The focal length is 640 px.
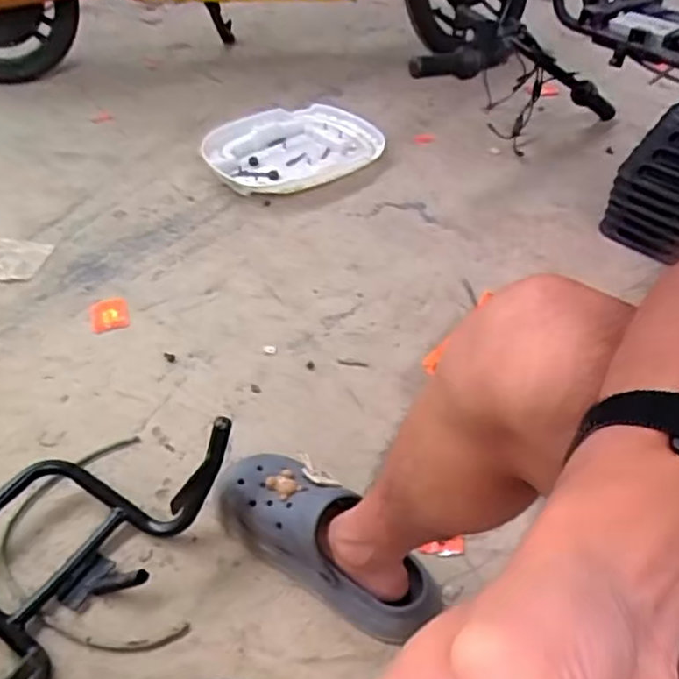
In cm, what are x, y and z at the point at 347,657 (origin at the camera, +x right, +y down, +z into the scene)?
(0.8, 31.6, 63.1)

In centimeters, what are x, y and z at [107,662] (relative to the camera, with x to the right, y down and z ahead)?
(-22.7, 31.6, 61.8)

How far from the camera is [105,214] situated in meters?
1.190

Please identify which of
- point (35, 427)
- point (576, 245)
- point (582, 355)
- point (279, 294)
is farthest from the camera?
point (576, 245)

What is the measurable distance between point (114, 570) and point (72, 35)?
1362 mm

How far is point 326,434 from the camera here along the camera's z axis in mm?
826

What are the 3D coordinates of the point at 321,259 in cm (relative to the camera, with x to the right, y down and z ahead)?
(-3.1, -13.5, 108.1)

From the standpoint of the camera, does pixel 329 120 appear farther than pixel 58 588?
Yes

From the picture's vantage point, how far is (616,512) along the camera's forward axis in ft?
0.674

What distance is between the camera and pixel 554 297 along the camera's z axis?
13.01 inches

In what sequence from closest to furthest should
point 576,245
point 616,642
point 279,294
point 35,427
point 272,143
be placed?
point 616,642
point 35,427
point 279,294
point 576,245
point 272,143

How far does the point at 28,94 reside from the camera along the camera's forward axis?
151.4 cm

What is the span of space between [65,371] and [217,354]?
0.702ft

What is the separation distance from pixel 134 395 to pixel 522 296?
0.659 meters

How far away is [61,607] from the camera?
0.658 metres

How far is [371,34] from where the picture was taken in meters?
1.877

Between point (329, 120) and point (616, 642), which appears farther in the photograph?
point (329, 120)

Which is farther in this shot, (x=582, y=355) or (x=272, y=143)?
(x=272, y=143)

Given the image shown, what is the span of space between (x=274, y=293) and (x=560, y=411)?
753 millimetres

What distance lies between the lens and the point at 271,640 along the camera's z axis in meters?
0.640

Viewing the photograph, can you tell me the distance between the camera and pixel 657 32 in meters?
0.994

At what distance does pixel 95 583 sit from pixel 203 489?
155mm

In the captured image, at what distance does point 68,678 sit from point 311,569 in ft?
0.830
